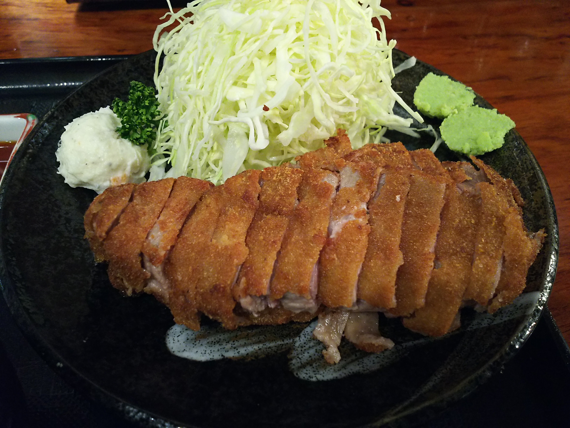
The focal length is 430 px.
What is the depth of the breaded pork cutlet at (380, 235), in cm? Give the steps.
Edges: (378, 143), (390, 309)
Physical size ≈ 7.9 cm
Size in pixels = √((390 - 378)² + (309 - 143)²) = 166 px
Depth = focal length × physical size / size in pixels = 430 × 7.9 / 166 = 20.5 cm
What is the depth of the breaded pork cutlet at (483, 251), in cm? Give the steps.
Edges: (493, 186), (480, 304)
Physical size ≈ 5.4 cm
Size in pixels = √((493 - 480)² + (304 - 186)²) = 119 px
Depth = focal length × physical size / size in pixels = 430 × 5.4 / 119 = 19.5 cm
